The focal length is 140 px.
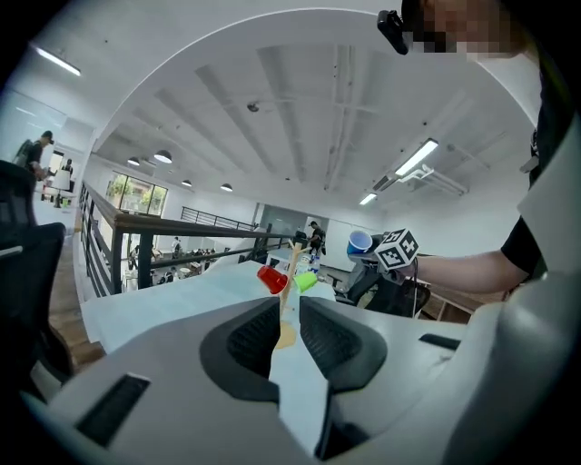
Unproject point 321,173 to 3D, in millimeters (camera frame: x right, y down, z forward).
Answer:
(1329, -2273, 5255)

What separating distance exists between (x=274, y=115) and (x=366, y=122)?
7.199 ft

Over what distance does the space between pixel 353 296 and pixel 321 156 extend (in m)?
4.20

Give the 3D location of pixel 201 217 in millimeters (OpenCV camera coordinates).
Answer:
(-4550, -608, 6499)

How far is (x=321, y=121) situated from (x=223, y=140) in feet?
11.48

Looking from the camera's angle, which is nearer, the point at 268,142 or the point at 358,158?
the point at 358,158

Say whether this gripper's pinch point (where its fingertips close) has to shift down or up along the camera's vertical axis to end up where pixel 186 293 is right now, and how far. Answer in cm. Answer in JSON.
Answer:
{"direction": "down", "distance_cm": 22.9}

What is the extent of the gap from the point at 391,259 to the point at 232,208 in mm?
7182

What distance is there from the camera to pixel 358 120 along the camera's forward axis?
7.374ft

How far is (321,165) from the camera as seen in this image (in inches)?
185.40

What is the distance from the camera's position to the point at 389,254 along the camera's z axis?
28.2 cm

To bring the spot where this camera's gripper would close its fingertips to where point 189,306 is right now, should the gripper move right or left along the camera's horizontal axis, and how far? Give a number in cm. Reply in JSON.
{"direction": "left", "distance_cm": 38.8}

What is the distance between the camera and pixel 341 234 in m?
6.04

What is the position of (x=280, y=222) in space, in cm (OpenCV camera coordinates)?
(-43.3, -34.6, 667.1)

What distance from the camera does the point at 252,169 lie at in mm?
6323

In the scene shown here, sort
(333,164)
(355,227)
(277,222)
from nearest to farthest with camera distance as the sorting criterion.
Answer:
(333,164) < (355,227) < (277,222)

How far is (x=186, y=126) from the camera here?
10.513 feet

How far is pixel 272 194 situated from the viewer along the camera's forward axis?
6.61 m

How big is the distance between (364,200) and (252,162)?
16.336ft

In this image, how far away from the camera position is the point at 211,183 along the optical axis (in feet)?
22.15

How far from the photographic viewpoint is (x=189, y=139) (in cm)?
390.9

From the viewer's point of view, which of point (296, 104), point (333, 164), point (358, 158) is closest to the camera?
point (296, 104)

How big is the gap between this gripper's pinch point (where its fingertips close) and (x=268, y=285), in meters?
0.32

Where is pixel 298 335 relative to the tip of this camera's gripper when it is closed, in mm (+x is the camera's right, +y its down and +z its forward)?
(27, 347, 330)

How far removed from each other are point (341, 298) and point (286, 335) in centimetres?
102.5

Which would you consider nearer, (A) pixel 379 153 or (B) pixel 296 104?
(B) pixel 296 104

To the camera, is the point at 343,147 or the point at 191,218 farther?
the point at 191,218
